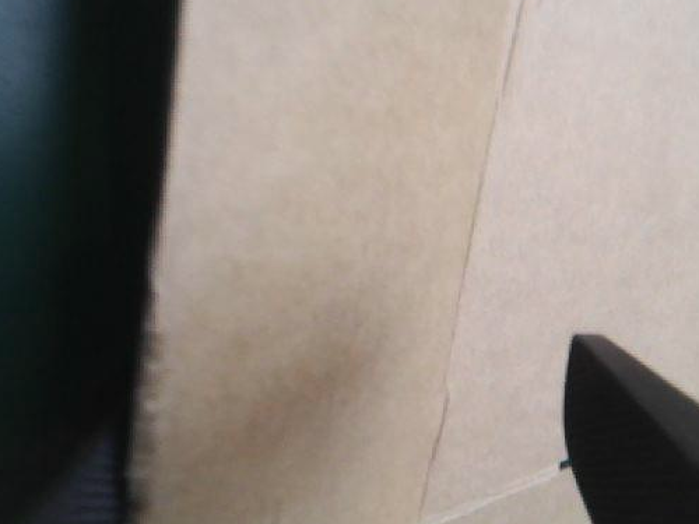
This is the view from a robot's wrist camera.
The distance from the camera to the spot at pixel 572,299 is 0.21 meters.
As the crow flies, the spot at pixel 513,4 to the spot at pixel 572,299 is 0.09 meters.
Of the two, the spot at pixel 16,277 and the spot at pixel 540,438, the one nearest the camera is the spot at pixel 16,277.
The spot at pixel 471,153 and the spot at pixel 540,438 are 0.10 meters apart.
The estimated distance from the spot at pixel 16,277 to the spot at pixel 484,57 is 0.11 meters.
